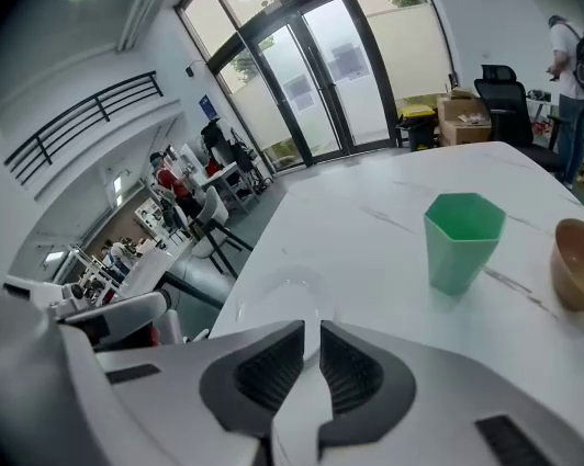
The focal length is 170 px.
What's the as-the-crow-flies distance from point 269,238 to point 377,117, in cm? 268.6cm.
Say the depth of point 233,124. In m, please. 2.823m.
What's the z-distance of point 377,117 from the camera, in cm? 199.3cm.
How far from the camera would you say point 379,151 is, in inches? 89.3in.
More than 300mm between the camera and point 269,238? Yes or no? Yes.
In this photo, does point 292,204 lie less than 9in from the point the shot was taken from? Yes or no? No.
